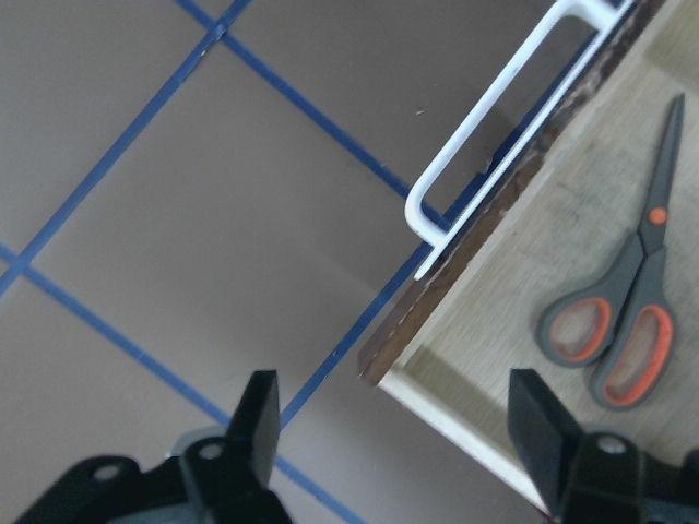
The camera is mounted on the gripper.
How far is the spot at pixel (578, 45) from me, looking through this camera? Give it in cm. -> 44.0
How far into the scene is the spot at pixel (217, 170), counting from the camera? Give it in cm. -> 40.9
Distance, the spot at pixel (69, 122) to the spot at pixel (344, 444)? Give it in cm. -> 33.9
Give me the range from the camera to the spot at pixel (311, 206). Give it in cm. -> 41.3
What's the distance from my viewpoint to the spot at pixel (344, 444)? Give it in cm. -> 40.7
